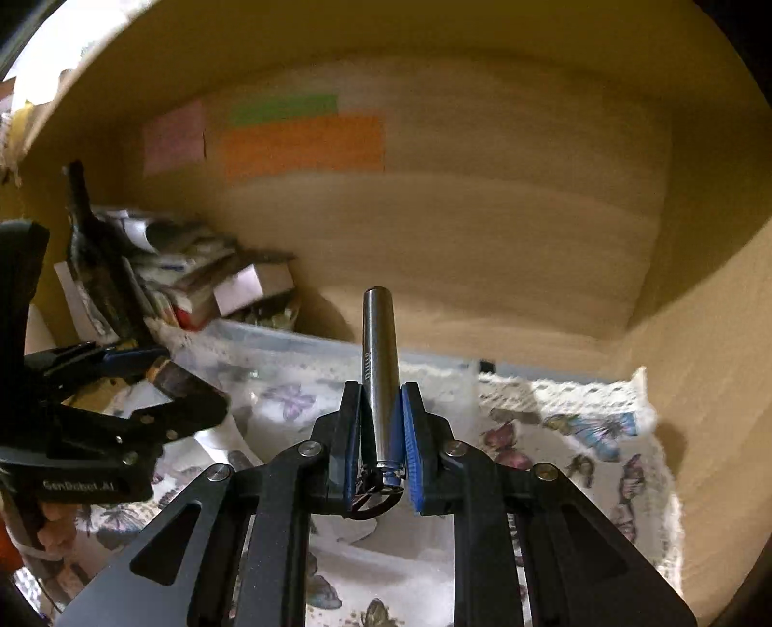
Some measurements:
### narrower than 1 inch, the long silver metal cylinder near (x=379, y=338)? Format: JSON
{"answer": true}

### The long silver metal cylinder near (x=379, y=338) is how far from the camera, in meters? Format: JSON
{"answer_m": 0.133}

